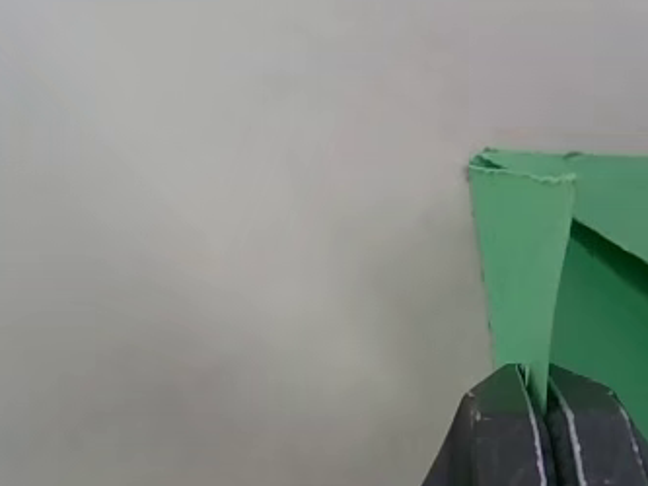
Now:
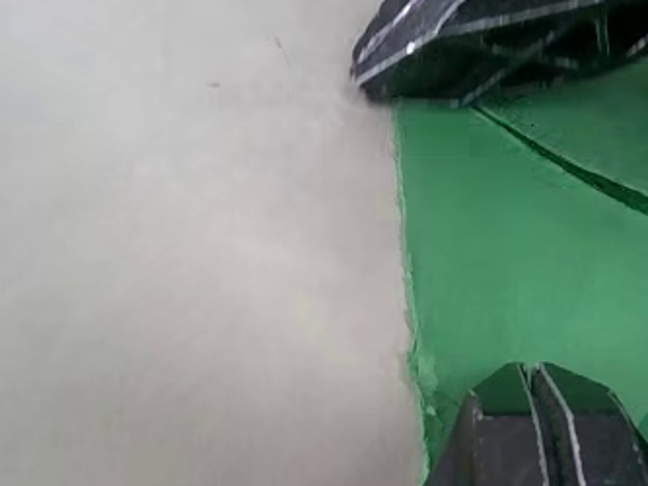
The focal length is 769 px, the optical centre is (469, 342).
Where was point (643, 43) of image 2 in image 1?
moved
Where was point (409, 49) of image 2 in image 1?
moved
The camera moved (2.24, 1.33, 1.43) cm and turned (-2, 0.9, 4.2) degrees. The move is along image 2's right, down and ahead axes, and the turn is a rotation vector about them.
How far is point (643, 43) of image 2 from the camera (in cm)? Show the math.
Match in image 1: it moved, so can't triangulate
Estimated depth: about 11.3 cm
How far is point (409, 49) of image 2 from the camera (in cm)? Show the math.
Match in image 1: it moved, so can't triangulate
Estimated depth: about 10.8 cm
